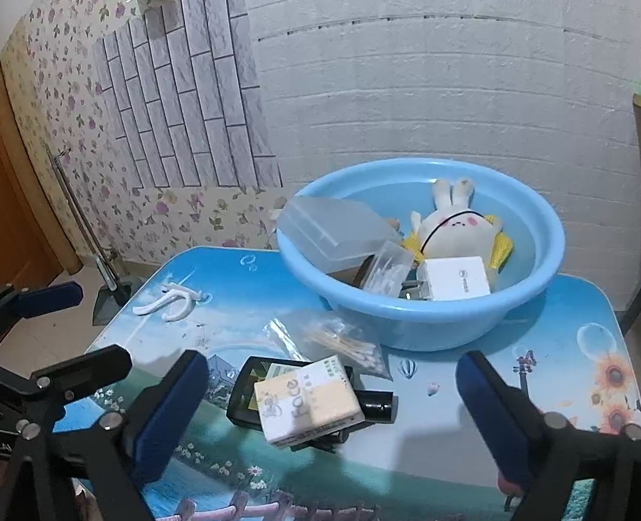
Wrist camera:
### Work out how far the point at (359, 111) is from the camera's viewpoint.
The depth is 0.667 m.

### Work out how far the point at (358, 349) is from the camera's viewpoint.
The depth is 0.231 m.

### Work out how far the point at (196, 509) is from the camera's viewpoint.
The depth is 0.168 m.

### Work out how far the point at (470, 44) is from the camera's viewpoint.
The depth is 0.489 m.

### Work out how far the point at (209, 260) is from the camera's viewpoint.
The depth is 0.435 m.

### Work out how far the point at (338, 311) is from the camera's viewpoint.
The depth is 0.244 m.

